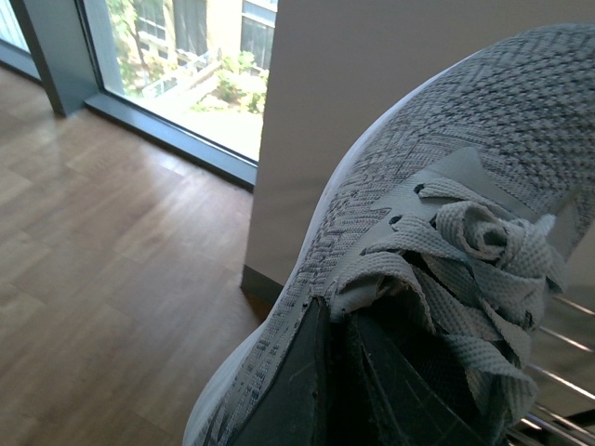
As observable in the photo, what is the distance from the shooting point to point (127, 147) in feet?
4.04

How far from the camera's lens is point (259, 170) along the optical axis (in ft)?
2.09

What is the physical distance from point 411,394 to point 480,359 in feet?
0.10

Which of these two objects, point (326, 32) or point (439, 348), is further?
point (326, 32)

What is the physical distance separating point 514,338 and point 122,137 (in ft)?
4.53

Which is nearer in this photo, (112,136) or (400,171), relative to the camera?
(400,171)

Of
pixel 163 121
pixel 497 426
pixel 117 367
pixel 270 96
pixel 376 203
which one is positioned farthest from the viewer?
pixel 163 121

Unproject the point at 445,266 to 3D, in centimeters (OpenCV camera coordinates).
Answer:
(3.6, 0.9, 9.0)

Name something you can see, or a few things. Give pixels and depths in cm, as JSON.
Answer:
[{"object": "held shoe", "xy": [483, 130], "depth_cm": 12.2}, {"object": "wooden floor", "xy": [103, 261], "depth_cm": 94.0}]

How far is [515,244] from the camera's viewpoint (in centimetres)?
8.6

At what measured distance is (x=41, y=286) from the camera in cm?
87.2

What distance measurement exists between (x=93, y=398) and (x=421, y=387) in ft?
2.83

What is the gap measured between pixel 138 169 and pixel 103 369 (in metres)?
0.63

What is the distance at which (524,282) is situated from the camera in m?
0.09

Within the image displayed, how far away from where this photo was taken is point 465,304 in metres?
0.09

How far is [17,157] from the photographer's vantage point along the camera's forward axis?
112.6 cm

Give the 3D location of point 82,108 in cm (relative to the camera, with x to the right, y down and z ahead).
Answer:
(-77.5, -43.0, 132.4)

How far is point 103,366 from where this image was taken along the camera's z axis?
0.78m
